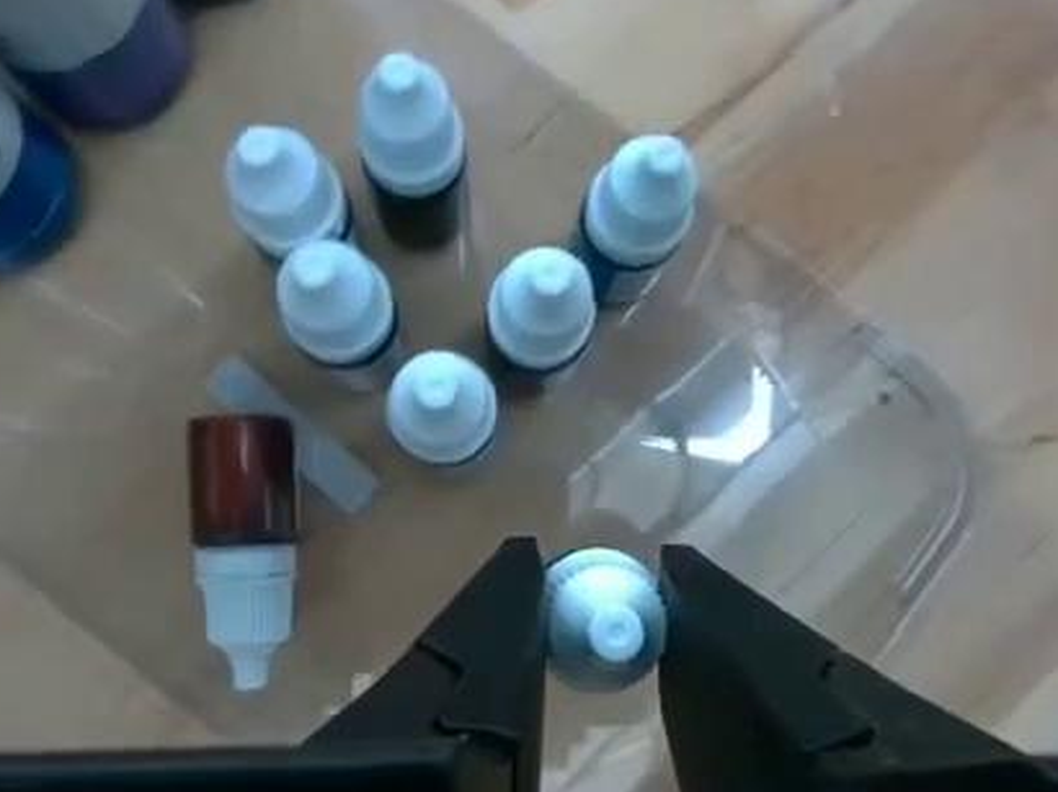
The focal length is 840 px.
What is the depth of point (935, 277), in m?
0.18
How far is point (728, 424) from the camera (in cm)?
17.2
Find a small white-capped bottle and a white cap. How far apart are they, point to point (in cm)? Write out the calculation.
Small white-capped bottle: pixel (287, 194), depth ≈ 12.9 cm
White cap: pixel (414, 150), depth ≈ 13.5 cm
Difference across the image ≈ 2.1 cm
Depth difference = 13.5 - 12.9 = 0.6 cm
Straight-line distance = sqrt(difference across the image^2 + depth difference^2) = sqrt(2.1^2 + 0.6^2) = 2.2 cm
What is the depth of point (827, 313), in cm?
17.6
